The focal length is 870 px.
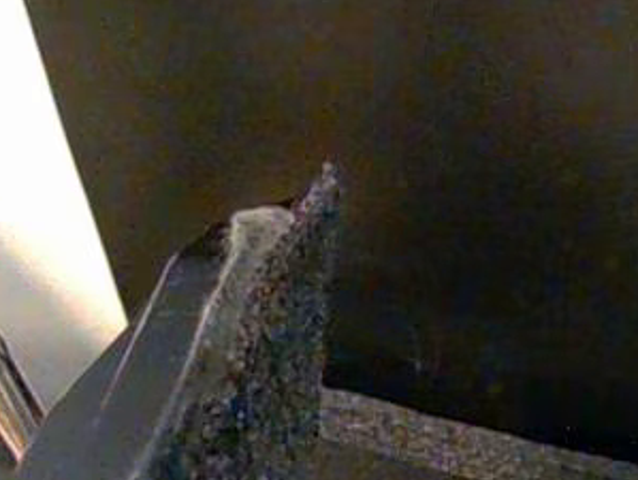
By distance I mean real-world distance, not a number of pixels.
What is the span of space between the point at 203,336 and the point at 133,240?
0.842 feet

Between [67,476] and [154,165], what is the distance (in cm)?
22.7

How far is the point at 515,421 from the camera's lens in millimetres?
394

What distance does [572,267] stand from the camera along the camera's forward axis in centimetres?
29.8

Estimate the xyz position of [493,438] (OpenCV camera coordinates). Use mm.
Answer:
(77, 87, 381)

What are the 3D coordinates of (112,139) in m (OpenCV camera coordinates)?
(-0.065, -0.033, 0.284)

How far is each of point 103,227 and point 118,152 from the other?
0.044m

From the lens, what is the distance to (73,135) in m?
0.286

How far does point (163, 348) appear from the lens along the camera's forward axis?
0.249 feet

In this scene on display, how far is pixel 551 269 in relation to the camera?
301 millimetres

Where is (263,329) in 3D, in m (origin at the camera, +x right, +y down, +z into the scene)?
(-0.005, 0.008, 0.080)

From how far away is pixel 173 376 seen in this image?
7.3 cm

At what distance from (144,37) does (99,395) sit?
0.187 meters

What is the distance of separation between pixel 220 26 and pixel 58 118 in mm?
78

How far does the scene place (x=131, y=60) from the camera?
9.99 inches

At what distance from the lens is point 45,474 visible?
0.234 ft

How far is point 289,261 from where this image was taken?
88mm
